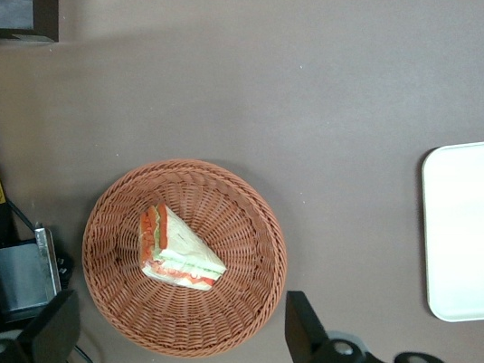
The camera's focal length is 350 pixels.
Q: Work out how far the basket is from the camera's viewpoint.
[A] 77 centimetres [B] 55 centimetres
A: B
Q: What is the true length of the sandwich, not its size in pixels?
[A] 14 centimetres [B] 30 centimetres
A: A
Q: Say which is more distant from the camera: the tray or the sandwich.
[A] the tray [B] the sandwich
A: A
